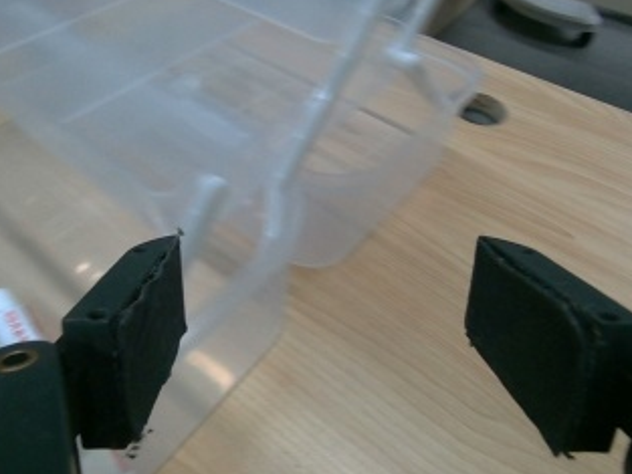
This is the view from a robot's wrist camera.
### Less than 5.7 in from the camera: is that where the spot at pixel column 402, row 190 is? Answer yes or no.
no

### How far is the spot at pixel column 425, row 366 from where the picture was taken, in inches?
roughly 10.0 in

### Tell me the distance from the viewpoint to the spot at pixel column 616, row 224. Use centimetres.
roughly 33.2 cm

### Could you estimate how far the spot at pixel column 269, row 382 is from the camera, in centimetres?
roughly 24.1 cm

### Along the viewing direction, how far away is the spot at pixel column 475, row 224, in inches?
roughly 12.7 in

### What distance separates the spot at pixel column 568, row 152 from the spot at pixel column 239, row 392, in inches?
roughly 13.0 in

